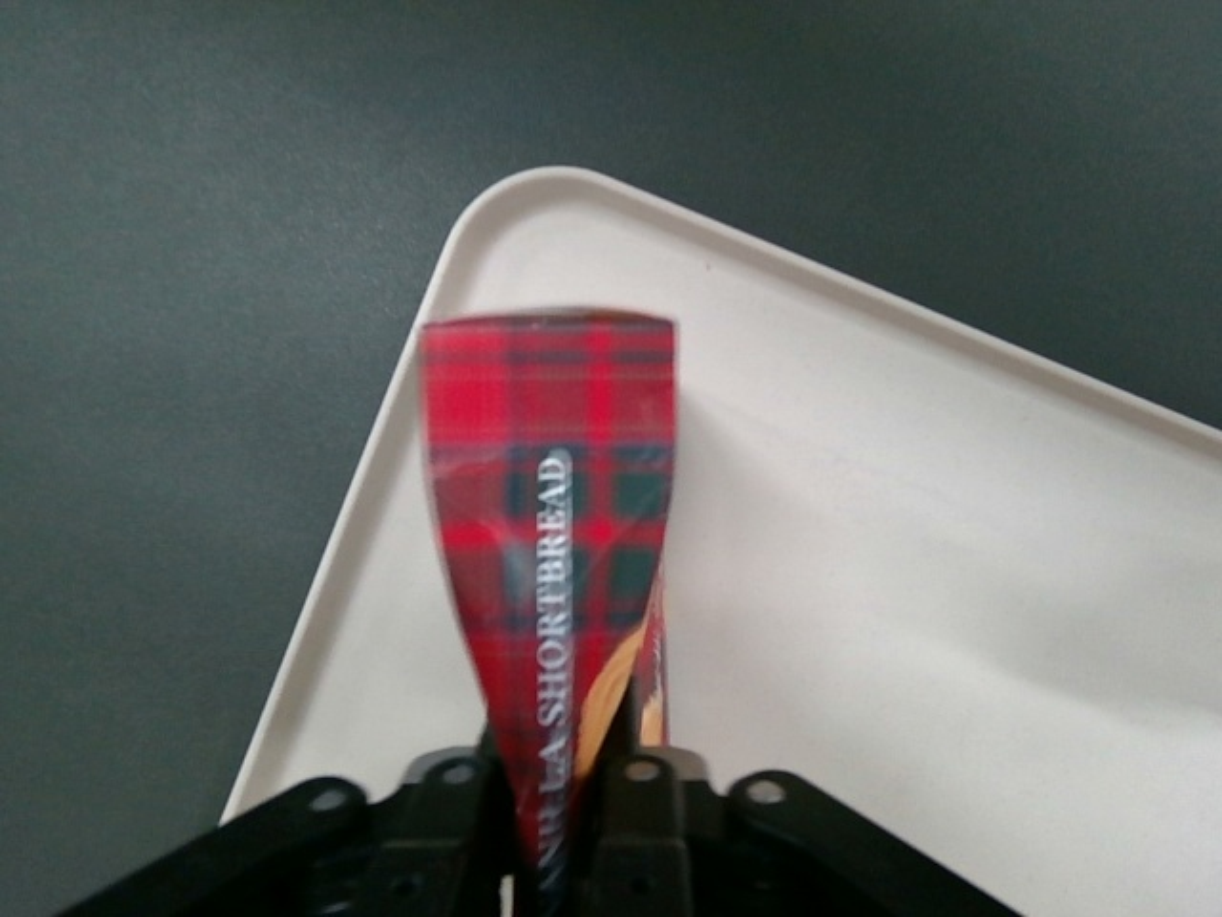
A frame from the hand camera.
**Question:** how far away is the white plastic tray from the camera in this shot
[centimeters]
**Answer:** ~22.8 centimeters

